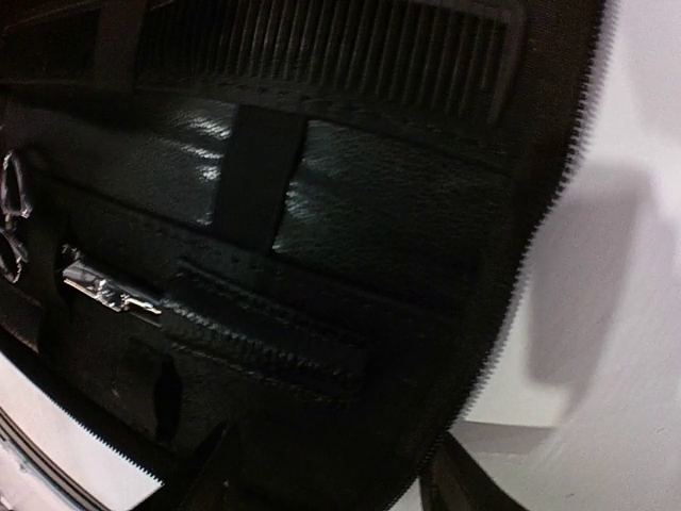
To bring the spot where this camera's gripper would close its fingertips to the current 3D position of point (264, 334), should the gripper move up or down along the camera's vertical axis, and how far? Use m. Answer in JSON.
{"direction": "up", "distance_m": 0.033}

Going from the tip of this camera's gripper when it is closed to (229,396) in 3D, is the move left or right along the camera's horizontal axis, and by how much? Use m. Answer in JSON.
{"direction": "left", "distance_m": 0.030}

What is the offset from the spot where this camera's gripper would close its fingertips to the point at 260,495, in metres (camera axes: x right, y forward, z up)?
(-0.025, 0.013, -0.031)

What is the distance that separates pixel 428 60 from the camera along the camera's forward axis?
60mm

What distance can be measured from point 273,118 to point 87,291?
0.267 ft

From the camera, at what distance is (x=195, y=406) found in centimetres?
10.2

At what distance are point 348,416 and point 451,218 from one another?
56 mm

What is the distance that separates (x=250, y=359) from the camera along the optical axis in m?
0.086

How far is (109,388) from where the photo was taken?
4.49 inches

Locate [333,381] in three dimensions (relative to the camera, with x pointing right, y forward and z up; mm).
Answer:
(1, 85, -30)

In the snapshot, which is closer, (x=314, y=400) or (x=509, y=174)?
(x=509, y=174)

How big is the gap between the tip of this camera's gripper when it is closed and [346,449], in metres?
0.005

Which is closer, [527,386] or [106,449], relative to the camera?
[527,386]

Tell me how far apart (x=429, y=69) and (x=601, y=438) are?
0.110 metres

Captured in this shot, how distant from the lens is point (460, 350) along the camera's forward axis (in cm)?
7.6

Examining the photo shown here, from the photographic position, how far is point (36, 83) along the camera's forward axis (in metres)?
0.086

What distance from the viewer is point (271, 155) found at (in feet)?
0.247

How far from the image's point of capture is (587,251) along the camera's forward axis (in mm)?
69

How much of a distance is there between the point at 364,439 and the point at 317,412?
1.5 centimetres

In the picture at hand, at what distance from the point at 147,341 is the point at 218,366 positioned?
0.090 ft

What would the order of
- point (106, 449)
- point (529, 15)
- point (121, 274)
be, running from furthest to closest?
point (106, 449) > point (121, 274) > point (529, 15)

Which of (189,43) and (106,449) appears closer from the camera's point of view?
(189,43)

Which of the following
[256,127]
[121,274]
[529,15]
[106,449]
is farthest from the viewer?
[106,449]

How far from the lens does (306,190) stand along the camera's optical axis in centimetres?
7.6

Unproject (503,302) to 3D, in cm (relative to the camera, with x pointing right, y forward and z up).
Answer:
(3.7, 7.2, -1.0)

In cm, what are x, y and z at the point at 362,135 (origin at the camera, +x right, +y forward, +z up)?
(0.6, 6.9, 2.4)

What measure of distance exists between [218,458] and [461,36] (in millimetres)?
103
